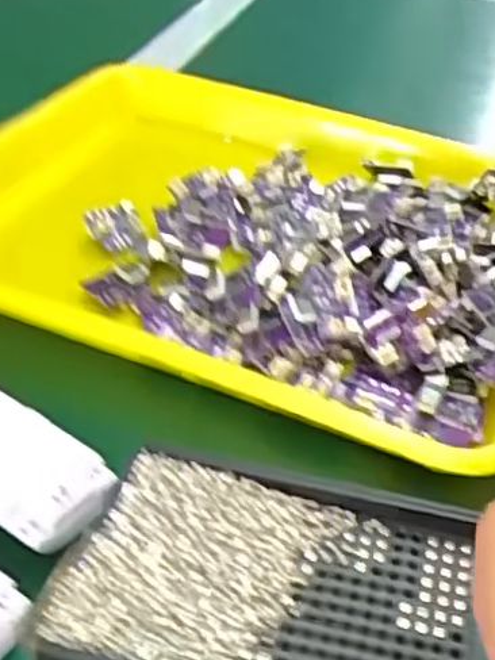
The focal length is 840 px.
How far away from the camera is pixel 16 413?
0.318m

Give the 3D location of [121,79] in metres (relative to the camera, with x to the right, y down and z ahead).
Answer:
(-0.082, -0.163, 0.557)

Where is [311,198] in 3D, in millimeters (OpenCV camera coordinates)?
(35, -70, 448)

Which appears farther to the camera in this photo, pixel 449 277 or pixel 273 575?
pixel 449 277

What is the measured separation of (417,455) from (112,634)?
0.128 meters

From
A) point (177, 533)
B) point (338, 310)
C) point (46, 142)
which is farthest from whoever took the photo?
point (46, 142)

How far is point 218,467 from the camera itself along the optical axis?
1.014ft

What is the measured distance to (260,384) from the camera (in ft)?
1.110

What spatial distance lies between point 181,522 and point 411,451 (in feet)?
0.297

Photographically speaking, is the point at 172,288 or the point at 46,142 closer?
the point at 172,288

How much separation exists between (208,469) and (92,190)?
0.850 feet

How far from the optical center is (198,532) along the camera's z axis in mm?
288

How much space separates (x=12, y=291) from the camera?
384 millimetres

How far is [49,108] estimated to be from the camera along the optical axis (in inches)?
20.94

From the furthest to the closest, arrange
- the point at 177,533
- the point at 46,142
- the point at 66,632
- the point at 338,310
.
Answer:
the point at 46,142, the point at 338,310, the point at 177,533, the point at 66,632

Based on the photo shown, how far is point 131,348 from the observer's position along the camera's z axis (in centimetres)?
36.0

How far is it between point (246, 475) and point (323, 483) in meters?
0.029

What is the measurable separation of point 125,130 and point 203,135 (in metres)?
0.050

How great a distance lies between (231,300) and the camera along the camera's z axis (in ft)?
1.284

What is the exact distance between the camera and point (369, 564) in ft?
0.942

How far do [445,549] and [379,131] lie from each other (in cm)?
30.3

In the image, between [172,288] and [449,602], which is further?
[172,288]

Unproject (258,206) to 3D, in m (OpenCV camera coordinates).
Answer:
(0.007, -0.066, 0.453)
